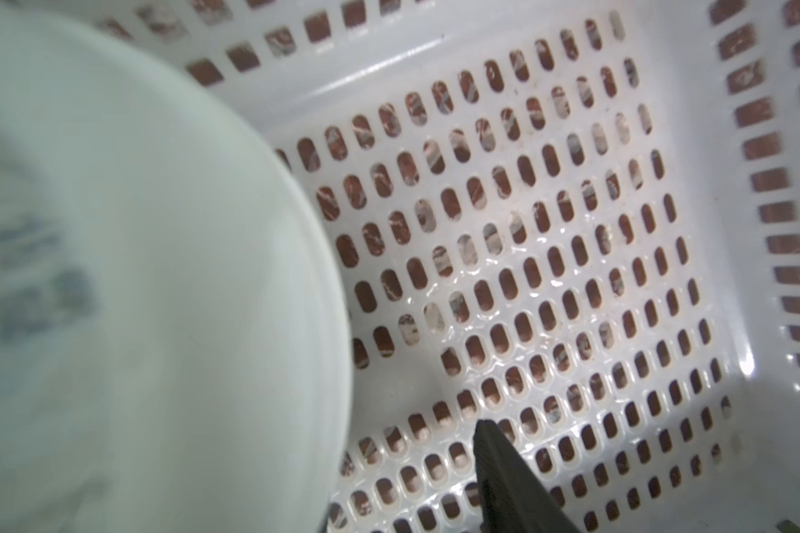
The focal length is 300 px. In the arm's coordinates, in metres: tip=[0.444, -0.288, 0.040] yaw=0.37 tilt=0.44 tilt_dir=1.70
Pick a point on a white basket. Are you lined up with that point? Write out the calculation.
White basket: pixel (727, 357)
Spot straight below the gripper: (400, 414)
Error right in the picture ≈ 0.126 m
Error up in the picture ≈ 0.015 m
Picture right, in the arm's axes = (cos(yaw), sin(yaw)) = (cos(0.37), sin(0.37)) = (0.932, 0.362)
Picture up, in the arm's axes = (-sin(yaw), cos(yaw)) = (-0.362, 0.932)
Move = error right × picture right + error up × picture up = 0.126 × (0.932, 0.362) + 0.015 × (-0.362, 0.932) = (0.112, 0.060) m
New position = tip + move = (0.444, -0.288) + (0.112, 0.060) = (0.556, -0.228) m
Distance to move = √(0.112² + 0.060²) = 0.127 m
Lined up (within 0.02 m)? 0.127 ≥ 0.02, so no
